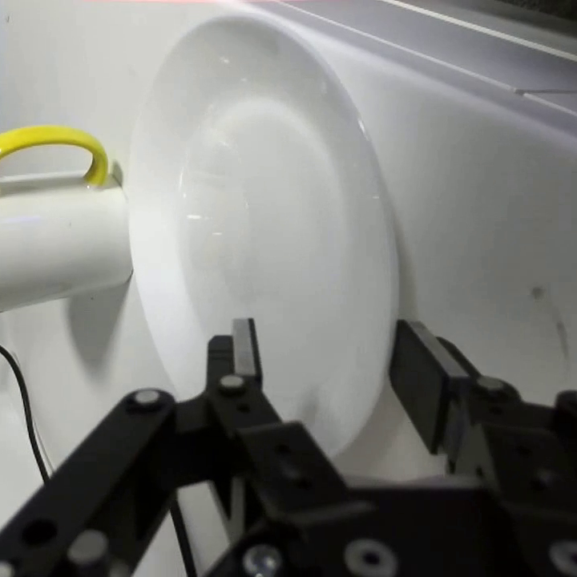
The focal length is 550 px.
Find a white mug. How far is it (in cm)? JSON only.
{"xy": [53, 241], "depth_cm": 31.0}
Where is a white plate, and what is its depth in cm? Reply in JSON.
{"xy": [280, 216], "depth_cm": 23.1}
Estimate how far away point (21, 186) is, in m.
0.32
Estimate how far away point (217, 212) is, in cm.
26.4
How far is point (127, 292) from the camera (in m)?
0.38
